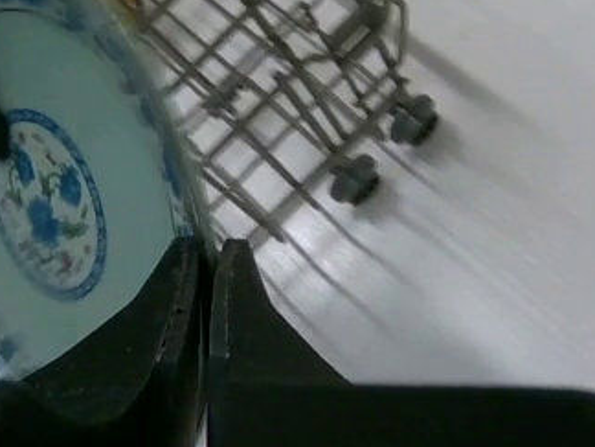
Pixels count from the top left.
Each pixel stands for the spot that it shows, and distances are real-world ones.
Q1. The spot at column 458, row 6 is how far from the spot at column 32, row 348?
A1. 399 millimeters

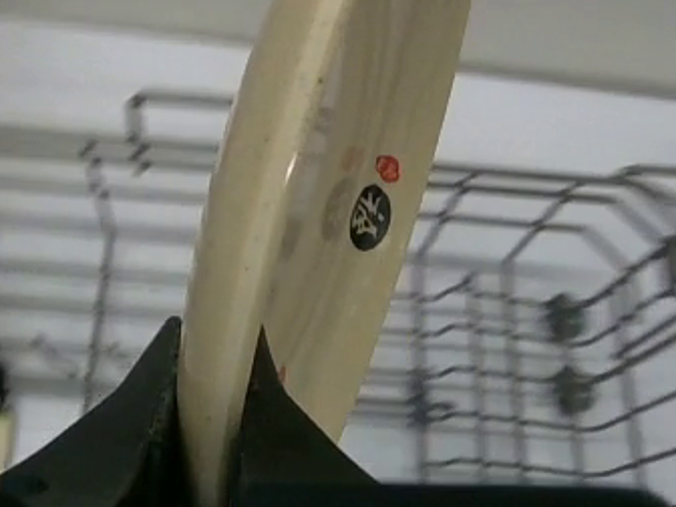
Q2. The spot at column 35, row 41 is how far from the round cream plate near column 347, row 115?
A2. 513 millimeters

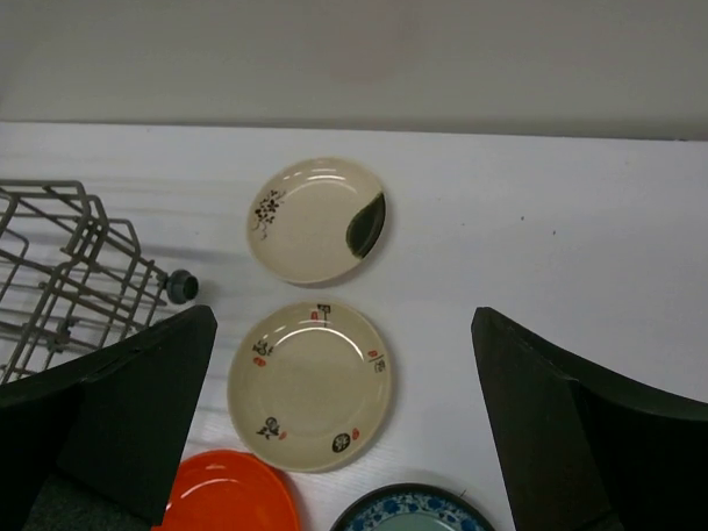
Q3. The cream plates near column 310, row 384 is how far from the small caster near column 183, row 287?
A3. 158 millimeters

